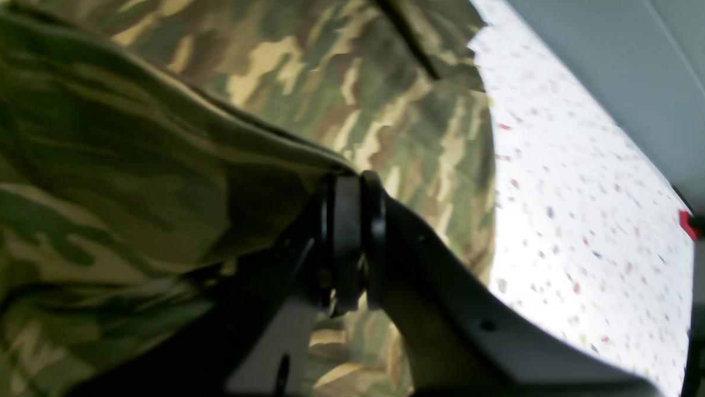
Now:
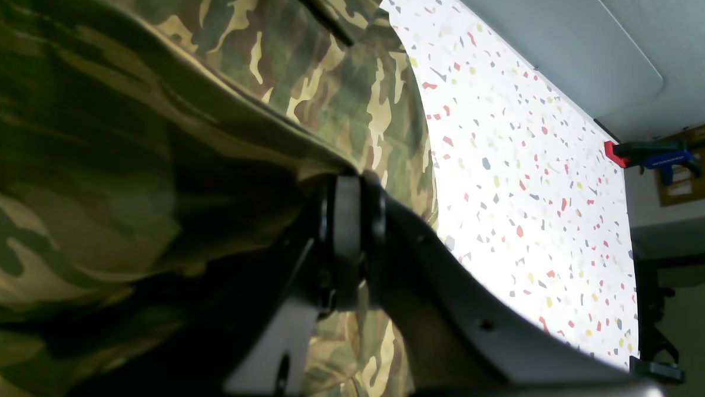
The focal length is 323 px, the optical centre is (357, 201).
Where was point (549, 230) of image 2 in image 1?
[609, 293]
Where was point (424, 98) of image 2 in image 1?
[497, 138]
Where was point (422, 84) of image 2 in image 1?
[497, 125]
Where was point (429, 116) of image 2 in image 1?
[499, 156]
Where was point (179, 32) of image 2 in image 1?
[292, 52]
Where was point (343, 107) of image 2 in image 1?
[419, 137]
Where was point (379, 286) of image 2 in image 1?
on the gripper
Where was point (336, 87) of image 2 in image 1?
[416, 117]
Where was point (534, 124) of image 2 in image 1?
[607, 180]
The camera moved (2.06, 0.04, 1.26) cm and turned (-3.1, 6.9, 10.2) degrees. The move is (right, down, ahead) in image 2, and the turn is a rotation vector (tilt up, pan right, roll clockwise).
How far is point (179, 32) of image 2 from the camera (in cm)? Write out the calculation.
Same point in image 1: (292, 52)
Lens distortion: small
Without the rotation = (292, 52) rotated by (3.1, -6.9, -10.2) degrees = (219, 43)
Shift in x = 219 - 179 = 40 px
Pixels from centre = 219 - 357 = -138 px
Depth = (focal length * move right - pixels from centre * move ahead) / shift = (323 * 2.06 - (-138) * 1.26) / 40 = (665.38 - (-173.88)) / 40 = 839.26 / 40 = 21.0 cm
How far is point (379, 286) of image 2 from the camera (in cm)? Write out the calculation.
Same point in image 1: it moves with the camera, so can't triangulate
Depth by eye ~ 9.4 cm
